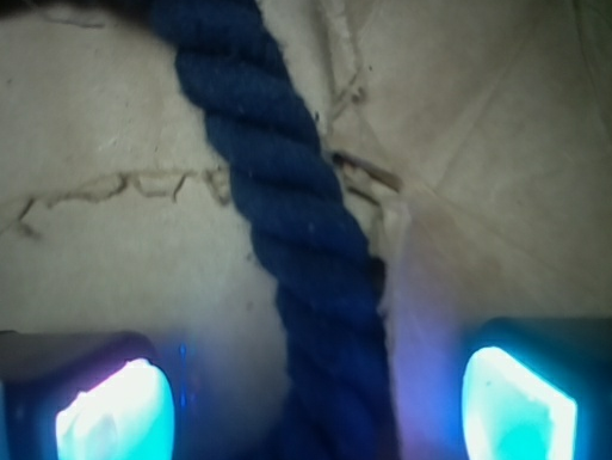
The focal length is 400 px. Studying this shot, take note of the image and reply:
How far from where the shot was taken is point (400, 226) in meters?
0.071

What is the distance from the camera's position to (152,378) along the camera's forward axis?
6.6 cm

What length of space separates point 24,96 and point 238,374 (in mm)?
67

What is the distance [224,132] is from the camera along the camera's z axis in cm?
6.3

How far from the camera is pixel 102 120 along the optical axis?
0.238 ft

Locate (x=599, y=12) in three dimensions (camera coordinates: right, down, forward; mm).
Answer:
(57, -42, 71)

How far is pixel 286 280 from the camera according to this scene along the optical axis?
0.062 metres

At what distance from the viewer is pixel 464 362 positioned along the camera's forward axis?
7.2cm

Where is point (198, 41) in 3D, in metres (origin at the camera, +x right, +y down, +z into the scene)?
(-0.017, -0.029, 0.060)

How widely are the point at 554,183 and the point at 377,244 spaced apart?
3.7 centimetres

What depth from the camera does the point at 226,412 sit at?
0.071 meters

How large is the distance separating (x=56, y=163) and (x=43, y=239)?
15 millimetres

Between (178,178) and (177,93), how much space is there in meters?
0.016

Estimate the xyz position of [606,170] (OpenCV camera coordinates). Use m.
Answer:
(0.059, -0.012, 0.074)

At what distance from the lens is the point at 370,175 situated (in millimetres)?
70

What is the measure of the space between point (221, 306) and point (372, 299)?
28 mm

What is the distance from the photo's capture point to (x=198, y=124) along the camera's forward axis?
2.88 inches

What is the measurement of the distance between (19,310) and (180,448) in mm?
40
